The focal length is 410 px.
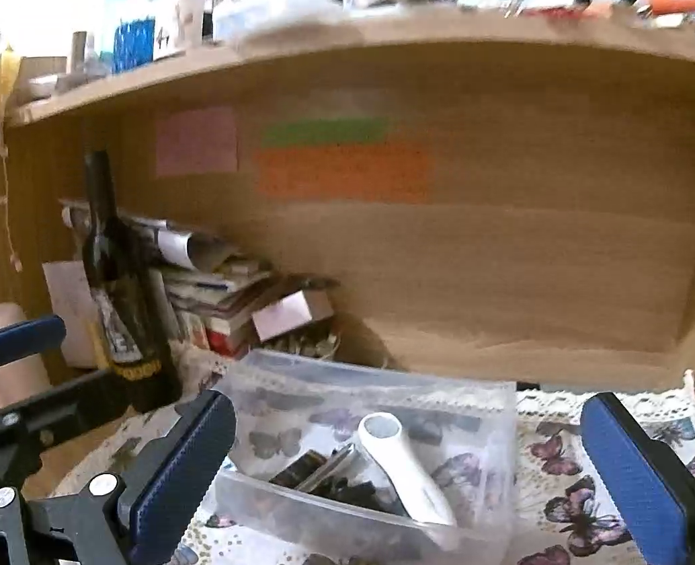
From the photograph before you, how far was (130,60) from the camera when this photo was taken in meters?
0.290

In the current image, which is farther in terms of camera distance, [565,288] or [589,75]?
[565,288]

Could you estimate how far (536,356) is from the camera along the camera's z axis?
0.448 m

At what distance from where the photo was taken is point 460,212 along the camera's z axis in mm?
424

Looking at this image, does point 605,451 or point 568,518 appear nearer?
point 605,451

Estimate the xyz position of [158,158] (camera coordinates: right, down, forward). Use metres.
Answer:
(-0.274, -0.174, 0.533)

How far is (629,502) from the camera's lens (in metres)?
0.068

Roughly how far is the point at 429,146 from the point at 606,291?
25.2cm

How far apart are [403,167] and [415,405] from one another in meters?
0.252

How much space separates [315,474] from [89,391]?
24.6cm

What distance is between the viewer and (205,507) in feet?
0.977

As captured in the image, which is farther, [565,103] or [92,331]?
[92,331]

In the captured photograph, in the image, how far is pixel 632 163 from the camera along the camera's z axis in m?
0.335

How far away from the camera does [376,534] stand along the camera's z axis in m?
0.226

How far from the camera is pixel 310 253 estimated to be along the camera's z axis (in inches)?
19.81

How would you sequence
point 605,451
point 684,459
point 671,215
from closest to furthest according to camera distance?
point 605,451
point 684,459
point 671,215

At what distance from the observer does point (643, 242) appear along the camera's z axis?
0.358m

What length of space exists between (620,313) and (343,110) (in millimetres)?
384

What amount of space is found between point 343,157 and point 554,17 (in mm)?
306

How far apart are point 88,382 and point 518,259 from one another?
0.409 metres

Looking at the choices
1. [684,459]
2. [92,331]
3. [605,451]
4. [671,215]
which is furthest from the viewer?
[92,331]

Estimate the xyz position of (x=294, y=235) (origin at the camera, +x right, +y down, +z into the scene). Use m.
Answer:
(-0.065, -0.057, 0.502)

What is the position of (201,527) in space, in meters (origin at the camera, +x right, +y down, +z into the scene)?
(-0.125, 0.196, 0.280)
